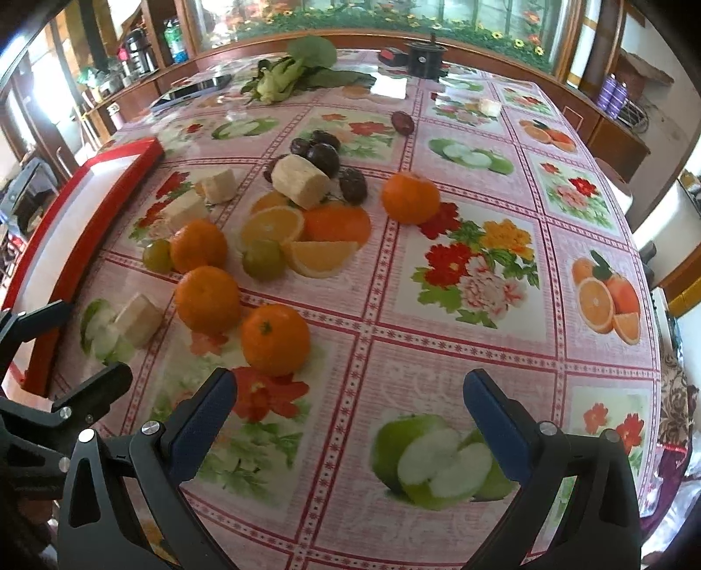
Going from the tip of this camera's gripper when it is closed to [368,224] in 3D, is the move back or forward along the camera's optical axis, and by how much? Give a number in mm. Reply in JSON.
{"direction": "forward", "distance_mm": 42}

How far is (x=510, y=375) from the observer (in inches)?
4.81

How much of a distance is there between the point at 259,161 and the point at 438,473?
258mm

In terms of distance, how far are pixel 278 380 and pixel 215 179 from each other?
0.15 m

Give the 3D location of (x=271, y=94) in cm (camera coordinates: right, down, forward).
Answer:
(-9.3, -23.8, 25.0)

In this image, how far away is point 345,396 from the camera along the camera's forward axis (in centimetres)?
12.3

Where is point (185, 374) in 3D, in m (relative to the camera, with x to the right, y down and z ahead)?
(-0.091, 0.046, 0.126)

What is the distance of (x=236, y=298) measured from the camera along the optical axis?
129mm

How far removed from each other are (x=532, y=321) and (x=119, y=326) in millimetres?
245

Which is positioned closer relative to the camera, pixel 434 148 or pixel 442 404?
pixel 442 404

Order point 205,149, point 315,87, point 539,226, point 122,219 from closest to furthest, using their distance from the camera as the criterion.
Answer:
point 539,226
point 122,219
point 205,149
point 315,87

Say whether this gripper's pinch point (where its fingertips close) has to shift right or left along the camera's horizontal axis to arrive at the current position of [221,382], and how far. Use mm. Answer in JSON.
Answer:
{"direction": "left", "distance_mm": 51}

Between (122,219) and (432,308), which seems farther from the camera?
(122,219)

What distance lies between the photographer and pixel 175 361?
13.0 cm

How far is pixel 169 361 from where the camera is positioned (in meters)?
0.13

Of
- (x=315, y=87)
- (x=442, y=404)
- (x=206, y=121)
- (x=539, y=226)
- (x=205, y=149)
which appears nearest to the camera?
(x=442, y=404)

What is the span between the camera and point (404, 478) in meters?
0.10

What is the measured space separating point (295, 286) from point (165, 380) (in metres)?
0.10

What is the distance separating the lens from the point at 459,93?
0.29 metres

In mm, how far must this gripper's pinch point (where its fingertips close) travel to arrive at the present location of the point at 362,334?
18

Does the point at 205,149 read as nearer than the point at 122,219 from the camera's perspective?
No

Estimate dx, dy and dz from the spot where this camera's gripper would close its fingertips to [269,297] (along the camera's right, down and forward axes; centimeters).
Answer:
(-4.6, -3.3, 1.9)

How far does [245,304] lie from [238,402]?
0.06m

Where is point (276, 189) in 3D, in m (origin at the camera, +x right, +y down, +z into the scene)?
(-0.051, -0.072, 0.175)

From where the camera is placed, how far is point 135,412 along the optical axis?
112mm

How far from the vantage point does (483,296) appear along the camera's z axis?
0.14 meters

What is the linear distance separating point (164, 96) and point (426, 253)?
0.61m
